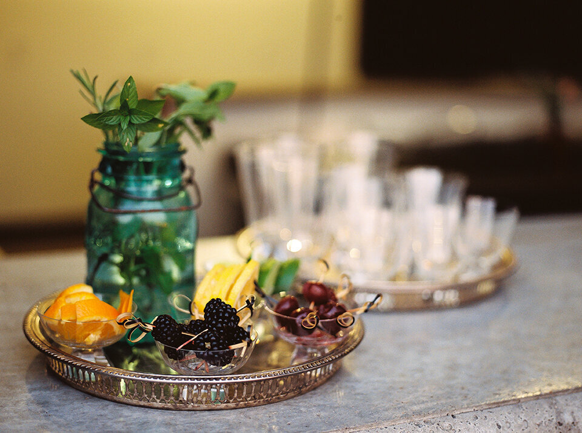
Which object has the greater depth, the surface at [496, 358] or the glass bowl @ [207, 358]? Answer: The more distant is the surface at [496, 358].
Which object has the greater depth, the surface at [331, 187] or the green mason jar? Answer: The more distant is the surface at [331, 187].
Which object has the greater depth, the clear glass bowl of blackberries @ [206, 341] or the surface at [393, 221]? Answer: The more distant is the surface at [393, 221].
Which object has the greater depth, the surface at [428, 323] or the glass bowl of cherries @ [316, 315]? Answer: The more distant is the surface at [428, 323].
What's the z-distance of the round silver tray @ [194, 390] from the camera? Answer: It's about 89.6 centimetres away.
